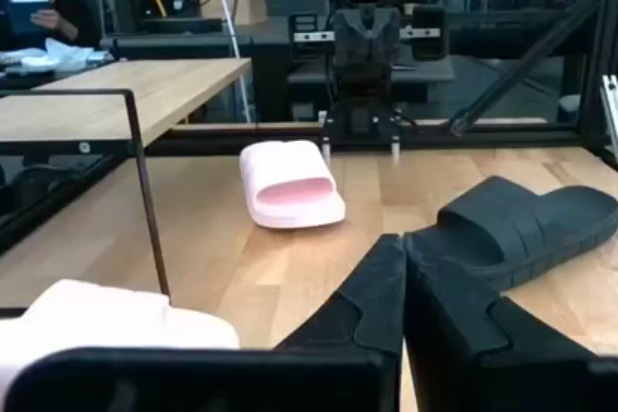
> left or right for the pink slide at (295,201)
left
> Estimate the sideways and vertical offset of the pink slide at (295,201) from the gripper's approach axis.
7.9 centimeters to the left, then 15.7 centimeters down
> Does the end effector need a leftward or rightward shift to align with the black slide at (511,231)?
right
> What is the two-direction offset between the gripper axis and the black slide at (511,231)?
11.7 centimeters to the right, then 13.1 centimeters down
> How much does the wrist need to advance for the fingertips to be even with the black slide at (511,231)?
26.7 centimeters
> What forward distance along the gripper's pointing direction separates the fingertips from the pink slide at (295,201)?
38.8 centimeters
